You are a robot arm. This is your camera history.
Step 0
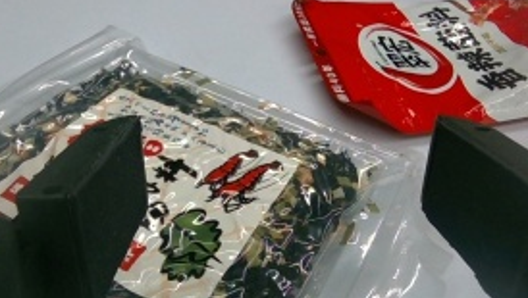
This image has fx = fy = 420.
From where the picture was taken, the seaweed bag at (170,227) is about 18.2cm away.
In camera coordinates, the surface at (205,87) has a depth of 26.3cm.
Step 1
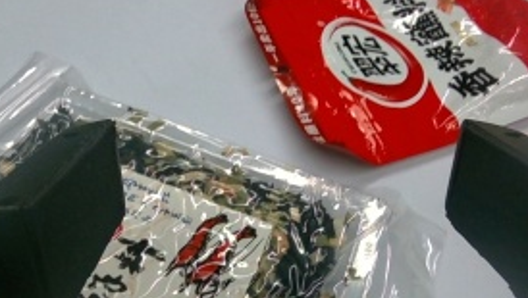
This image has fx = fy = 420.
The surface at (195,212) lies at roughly 20.4cm from the camera.
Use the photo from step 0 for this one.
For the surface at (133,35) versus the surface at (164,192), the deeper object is the surface at (133,35).
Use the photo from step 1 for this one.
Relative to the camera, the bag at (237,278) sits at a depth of 18.6cm.
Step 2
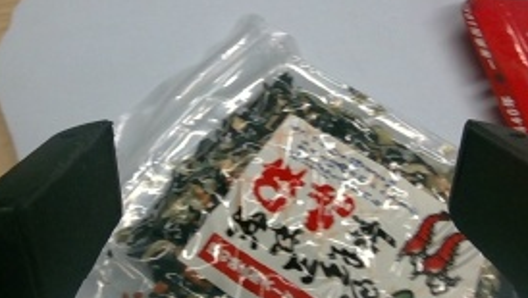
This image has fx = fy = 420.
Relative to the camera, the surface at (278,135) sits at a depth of 22.3cm.
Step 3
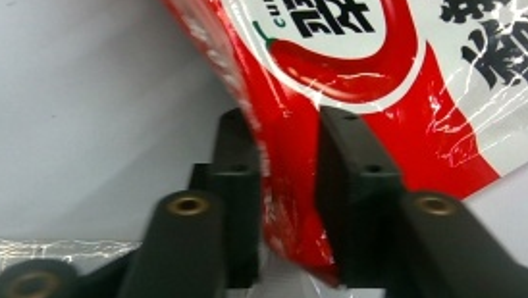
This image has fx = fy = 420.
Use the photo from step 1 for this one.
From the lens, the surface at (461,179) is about 9.5cm away.
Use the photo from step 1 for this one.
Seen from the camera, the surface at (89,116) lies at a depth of 23.9cm.
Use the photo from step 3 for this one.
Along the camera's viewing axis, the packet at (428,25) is 13.8cm out.
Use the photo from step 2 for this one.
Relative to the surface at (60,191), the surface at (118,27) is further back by 19.4cm.
